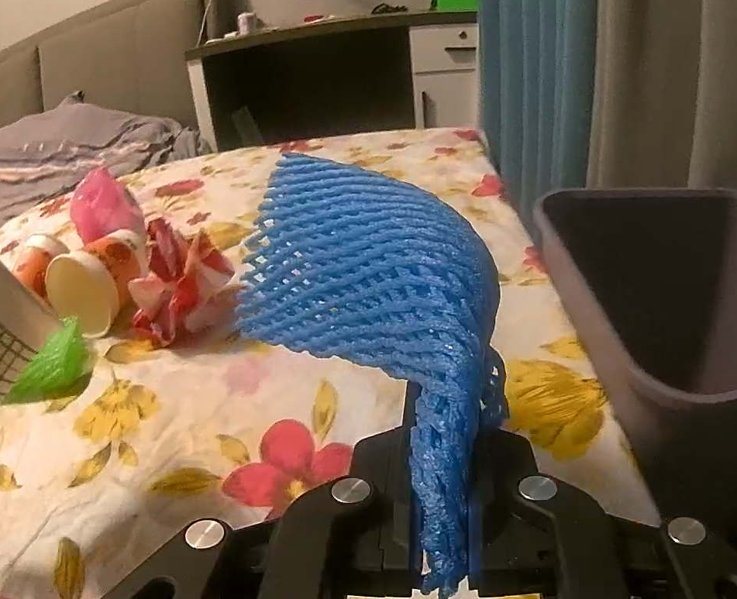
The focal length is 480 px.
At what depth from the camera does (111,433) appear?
0.26m

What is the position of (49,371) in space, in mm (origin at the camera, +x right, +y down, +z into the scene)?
(-233, 53, 287)

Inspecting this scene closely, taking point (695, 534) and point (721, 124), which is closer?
point (695, 534)

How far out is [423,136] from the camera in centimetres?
65.5

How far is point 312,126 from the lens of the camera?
5.569ft

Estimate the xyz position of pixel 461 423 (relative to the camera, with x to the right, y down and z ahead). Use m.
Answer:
(0.017, 0.023, 0.085)

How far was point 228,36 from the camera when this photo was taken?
1.56 metres

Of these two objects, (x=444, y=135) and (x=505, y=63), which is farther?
(x=505, y=63)

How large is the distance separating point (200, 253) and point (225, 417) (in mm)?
112

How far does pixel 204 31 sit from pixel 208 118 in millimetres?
461

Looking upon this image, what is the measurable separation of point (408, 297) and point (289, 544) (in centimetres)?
6.5

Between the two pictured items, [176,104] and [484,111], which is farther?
[176,104]

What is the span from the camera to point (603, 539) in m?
0.06

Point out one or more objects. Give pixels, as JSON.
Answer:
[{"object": "floral sheet", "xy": [56, 511]}, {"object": "blue foam net sleeve", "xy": [366, 270]}]

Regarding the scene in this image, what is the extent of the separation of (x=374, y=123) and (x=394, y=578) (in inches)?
64.19

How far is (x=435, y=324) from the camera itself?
10.4cm

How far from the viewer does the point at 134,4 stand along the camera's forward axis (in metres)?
1.55

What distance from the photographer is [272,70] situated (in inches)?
62.92
